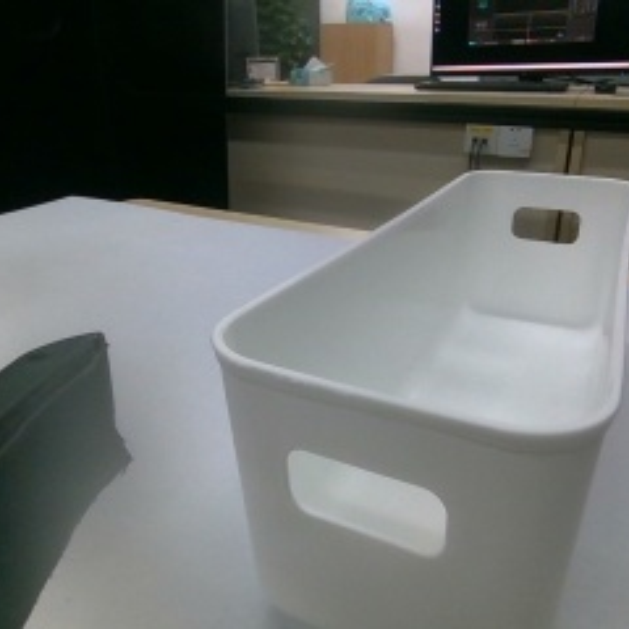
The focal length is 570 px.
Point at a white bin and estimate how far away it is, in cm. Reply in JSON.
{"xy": [423, 362], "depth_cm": 31.9}
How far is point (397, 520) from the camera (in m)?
0.217
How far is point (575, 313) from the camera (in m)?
0.360
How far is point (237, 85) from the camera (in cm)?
192.2
